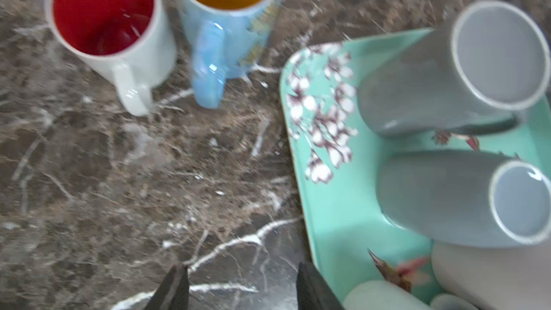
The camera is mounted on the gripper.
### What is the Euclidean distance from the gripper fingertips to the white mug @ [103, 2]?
Around 247 mm.

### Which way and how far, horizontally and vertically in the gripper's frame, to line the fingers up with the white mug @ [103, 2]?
Left by 128 mm / up by 89 mm.

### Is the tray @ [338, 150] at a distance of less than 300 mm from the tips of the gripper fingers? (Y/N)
Y.

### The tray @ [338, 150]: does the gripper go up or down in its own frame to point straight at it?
Down.

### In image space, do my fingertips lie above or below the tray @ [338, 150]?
Below.

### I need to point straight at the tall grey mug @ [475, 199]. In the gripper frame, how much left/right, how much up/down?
Right by 161 mm / down by 25 mm.

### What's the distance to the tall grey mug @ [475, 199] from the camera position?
Around 171 mm.

